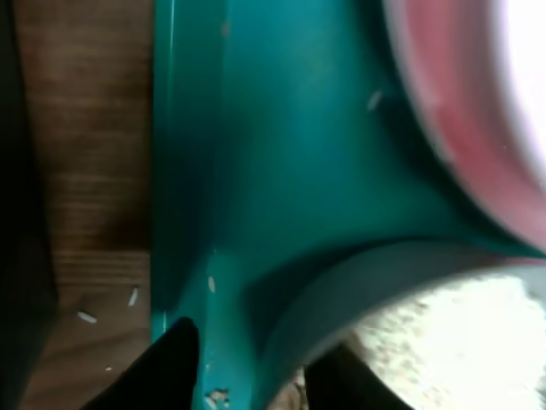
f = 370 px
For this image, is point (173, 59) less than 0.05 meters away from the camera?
no
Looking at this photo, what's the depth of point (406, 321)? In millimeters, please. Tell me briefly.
Point (406, 321) appears at a camera distance of 119 millimeters.
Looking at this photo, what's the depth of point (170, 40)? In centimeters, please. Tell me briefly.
The distance from the camera to point (170, 40) is 9.9 centimeters.
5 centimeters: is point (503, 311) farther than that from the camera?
yes
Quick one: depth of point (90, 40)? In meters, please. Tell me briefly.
The distance between the lens and point (90, 40) is 0.099 meters.
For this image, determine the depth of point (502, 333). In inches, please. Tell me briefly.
Measured from the camera, point (502, 333) is 4.9 inches away.
